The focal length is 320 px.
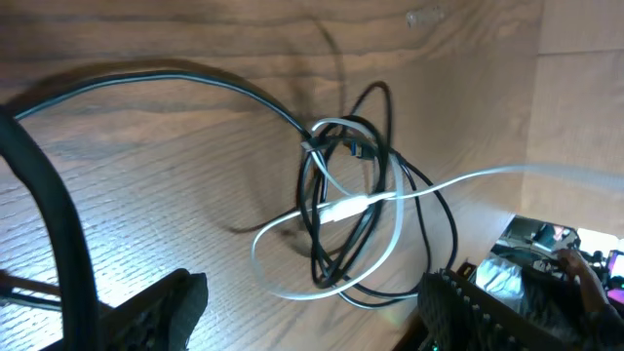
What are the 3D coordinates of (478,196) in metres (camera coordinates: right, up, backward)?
(0.300, -0.038, -0.579)

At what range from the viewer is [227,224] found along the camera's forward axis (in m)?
0.216

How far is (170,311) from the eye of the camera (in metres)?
0.080

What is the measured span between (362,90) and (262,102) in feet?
0.372

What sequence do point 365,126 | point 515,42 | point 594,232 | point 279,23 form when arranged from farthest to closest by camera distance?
point 594,232 > point 515,42 > point 365,126 > point 279,23

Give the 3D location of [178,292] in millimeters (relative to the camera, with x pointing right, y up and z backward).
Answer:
(-37, -32, -85)

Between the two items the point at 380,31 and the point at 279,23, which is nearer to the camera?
the point at 279,23

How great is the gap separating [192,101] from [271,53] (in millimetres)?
66

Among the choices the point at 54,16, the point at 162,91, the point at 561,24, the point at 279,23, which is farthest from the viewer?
the point at 561,24

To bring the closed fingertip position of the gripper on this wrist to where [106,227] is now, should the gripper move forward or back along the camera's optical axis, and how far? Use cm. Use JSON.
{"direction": "forward", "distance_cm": 6.9}

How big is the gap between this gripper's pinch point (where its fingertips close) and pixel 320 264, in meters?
0.191

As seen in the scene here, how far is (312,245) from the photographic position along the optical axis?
27.1cm

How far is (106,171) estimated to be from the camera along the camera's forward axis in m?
0.159

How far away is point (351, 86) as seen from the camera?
27.8cm

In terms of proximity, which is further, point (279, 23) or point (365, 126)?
point (365, 126)

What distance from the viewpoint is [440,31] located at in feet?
1.209

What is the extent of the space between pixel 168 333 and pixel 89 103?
4.86 inches

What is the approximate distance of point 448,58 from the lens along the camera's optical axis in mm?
397

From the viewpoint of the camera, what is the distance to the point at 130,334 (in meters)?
0.064

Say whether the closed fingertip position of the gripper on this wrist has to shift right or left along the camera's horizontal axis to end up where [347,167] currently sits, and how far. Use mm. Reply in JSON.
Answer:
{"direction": "right", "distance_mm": 32}

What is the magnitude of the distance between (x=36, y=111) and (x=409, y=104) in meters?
0.315

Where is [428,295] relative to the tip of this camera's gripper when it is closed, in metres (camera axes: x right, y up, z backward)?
(0.037, -0.004, -0.003)

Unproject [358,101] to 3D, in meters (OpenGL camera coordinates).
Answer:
(0.040, 0.067, -0.288)

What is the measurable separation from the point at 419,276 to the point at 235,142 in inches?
14.37

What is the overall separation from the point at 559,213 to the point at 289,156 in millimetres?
808

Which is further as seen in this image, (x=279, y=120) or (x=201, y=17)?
(x=279, y=120)

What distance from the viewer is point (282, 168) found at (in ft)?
0.788
